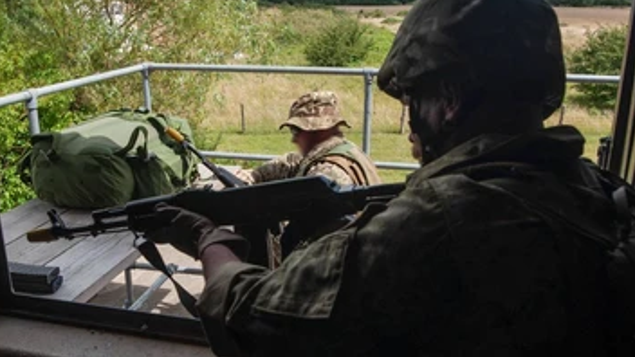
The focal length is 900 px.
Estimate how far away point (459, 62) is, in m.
1.259
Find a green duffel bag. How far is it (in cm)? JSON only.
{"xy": [109, 161], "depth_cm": 308.3}
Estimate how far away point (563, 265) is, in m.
1.164
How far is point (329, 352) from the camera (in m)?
1.231
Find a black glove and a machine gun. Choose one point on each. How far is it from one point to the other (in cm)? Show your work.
Black glove: at (193, 233), depth ≈ 158.1 cm
Machine gun: at (233, 206), depth ≈ 168.3 cm
Difference across the image ≈ 7.6 cm
Depth difference = 168.3 − 158.1 = 10.2 cm
Distance = √(difference across the image² + depth difference²) = √(7.6² + 10.2²) = 12.7 cm
